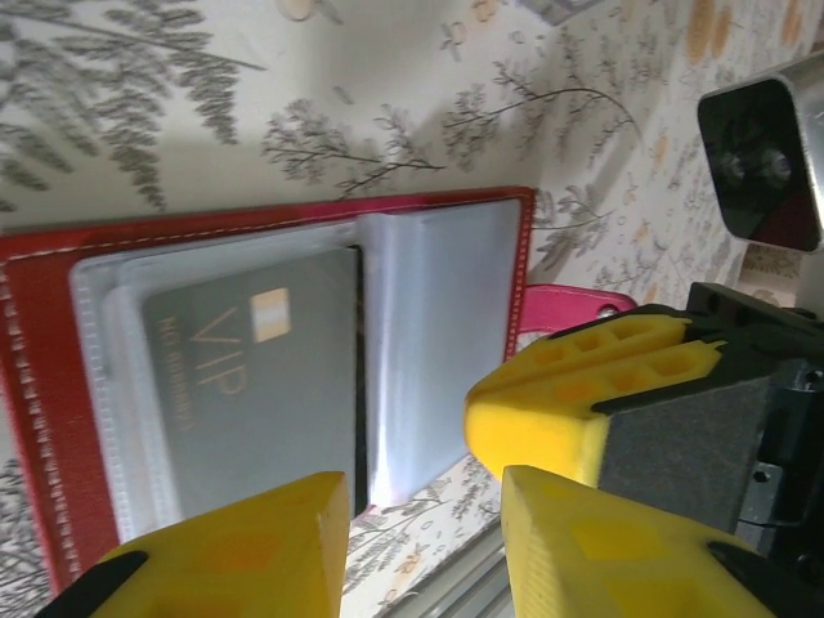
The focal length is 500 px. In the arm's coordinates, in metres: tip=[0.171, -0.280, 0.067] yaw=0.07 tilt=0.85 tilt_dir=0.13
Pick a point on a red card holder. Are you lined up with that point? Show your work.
Red card holder: at (44, 379)
Going straight down, the gripper lands at: (285, 405)
Error right in the picture ~ -0.043 m
Error up in the picture ~ 0.026 m
Picture right, in the arm's axes = (cos(yaw), sin(yaw)) = (cos(0.07), sin(0.07)) = (0.998, 0.070)
Picture up, in the arm's axes = (-sin(yaw), cos(yaw)) = (-0.070, 0.998)
Move = error right * picture right + error up * picture up = -0.043 * (0.998, 0.070) + 0.026 * (-0.070, 0.998) = (-0.045, 0.023) m
Target = tip + move = (0.171, -0.280) + (-0.045, 0.023) = (0.126, -0.257) m
Distance to move = sqrt((-0.045)**2 + 0.023**2) = 0.051 m
Lined up (within 0.02 m)? 0.051 >= 0.02, so no
